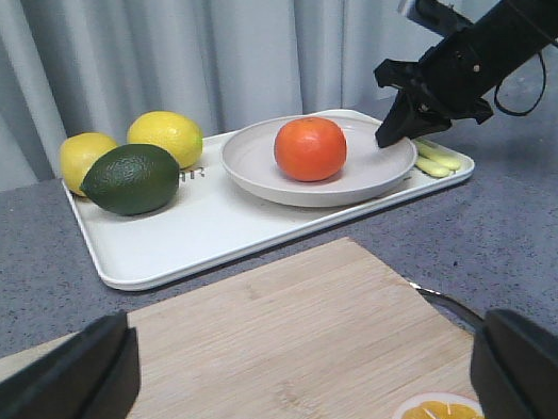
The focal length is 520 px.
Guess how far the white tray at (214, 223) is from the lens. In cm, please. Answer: 47.4 centimetres.
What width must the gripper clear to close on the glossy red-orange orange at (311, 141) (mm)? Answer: 69 millimetres.
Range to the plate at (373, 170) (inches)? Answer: 21.8 inches.
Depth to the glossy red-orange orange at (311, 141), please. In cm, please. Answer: 48.4 centimetres.
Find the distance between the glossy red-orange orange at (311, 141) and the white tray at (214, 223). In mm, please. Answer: 116 millimetres.
